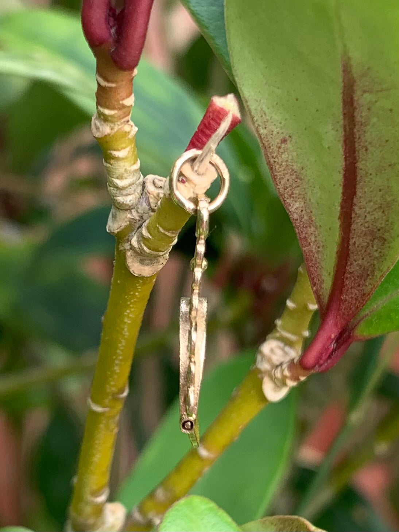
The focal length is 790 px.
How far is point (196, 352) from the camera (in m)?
0.099
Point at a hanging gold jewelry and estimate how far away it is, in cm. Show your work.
Location: (195, 301)
Edges: (193, 446), (210, 139)
Apparent size = sqrt((210 - 193)**2 + (446 - 139)**2) = 307 px
True size ~ 3.9 cm
Depth = focal length * true size / apparent size = 790 * 3.9 / 307 = 10.0 cm
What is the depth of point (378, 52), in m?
0.090
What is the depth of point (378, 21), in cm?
8.8
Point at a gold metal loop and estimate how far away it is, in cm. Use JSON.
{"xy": [177, 175], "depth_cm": 9.0}
